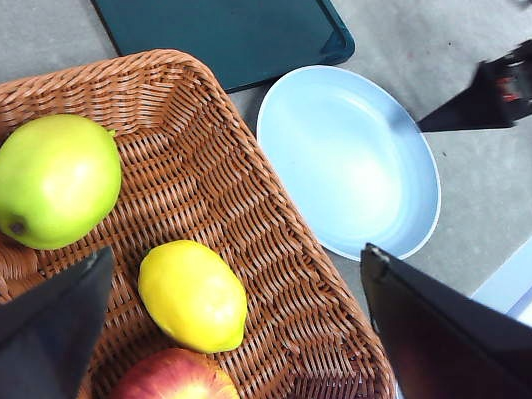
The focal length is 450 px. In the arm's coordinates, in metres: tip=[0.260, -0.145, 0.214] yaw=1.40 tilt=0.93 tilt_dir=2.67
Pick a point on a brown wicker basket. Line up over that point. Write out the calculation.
Brown wicker basket: at (240, 219)
Spot straight below the gripper: (128, 352)
Gap right in the image ≈ 0.070 m
Gap up in the image ≈ 0.093 m
Image right, in the arm's axes = (cos(yaw), sin(yaw)) = (cos(1.40), sin(1.40)) = (0.170, 0.985)
Image up, in the arm's axes = (-sin(yaw), cos(yaw)) = (-0.985, 0.170)
Move = gap right · image right + gap up · image up = 0.070 · (0.170, 0.985) + 0.093 · (-0.985, 0.170) = (-0.080, 0.085) m
Target = tip + move = (0.260, -0.145) + (-0.080, 0.085) = (0.180, -0.060) m
Distance to move = √((-0.080)² + 0.085²) = 0.117 m
Lined up before the move (within 0.02 m)? 0.117 ≥ 0.02, so no
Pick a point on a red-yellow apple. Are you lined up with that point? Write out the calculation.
Red-yellow apple: at (174, 383)
Spot straight below the gripper: (128, 352)
Gap right in the image ≈ 0.019 m
Gap up in the image ≈ -0.022 m
Image right, in the arm's axes = (cos(yaw), sin(yaw)) = (cos(1.40), sin(1.40)) = (0.170, 0.985)
Image up, in the arm's axes = (-sin(yaw), cos(yaw)) = (-0.985, 0.170)
Move = gap right · image right + gap up · image up = 0.019 · (0.170, 0.985) + (-0.022) · (-0.985, 0.170) = (0.025, 0.015) m
Target = tip + move = (0.260, -0.145) + (0.025, 0.015) = (0.285, -0.130) m
Distance to move = √(0.025² + 0.015²) = 0.029 m
Lined up (within 0.02 m)? 0.029 ≥ 0.02, so no
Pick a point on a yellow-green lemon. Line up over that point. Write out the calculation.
Yellow-green lemon: at (191, 295)
Spot straight below the gripper: (128, 352)
Gap right in the image ≈ 0.024 m
Gap up in the image ≈ 0.024 m
Image right, in the arm's axes = (cos(yaw), sin(yaw)) = (cos(1.40), sin(1.40)) = (0.170, 0.985)
Image up, in the arm's axes = (-sin(yaw), cos(yaw)) = (-0.985, 0.170)
Move = gap right · image right + gap up · image up = 0.024 · (0.170, 0.985) + 0.024 · (-0.985, 0.170) = (-0.020, 0.028) m
Target = tip + move = (0.260, -0.145) + (-0.020, 0.028) = (0.240, -0.117) m
Distance to move = √((-0.020)² + 0.028²) = 0.034 m
Lined up before the move (within 0.02 m)? 0.034 ≥ 0.02, so no
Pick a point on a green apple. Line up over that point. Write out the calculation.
Green apple: at (54, 180)
Spot straight below the gripper: (128, 352)
Gap right in the image ≈ -0.061 m
Gap up in the image ≈ 0.076 m
Image right, in the arm's axes = (cos(yaw), sin(yaw)) = (cos(1.40), sin(1.40)) = (0.170, 0.985)
Image up, in the arm's axes = (-sin(yaw), cos(yaw)) = (-0.985, 0.170)
Move = gap right · image right + gap up · image up = -0.061 · (0.170, 0.985) + 0.076 · (-0.985, 0.170) = (-0.085, -0.047) m
Target = tip + move = (0.260, -0.145) + (-0.085, -0.047) = (0.175, -0.192) m
Distance to move = √((-0.085)² + (-0.047)²) = 0.097 m
Lined up before the move (within 0.02 m)? 0.097 ≥ 0.02, so no
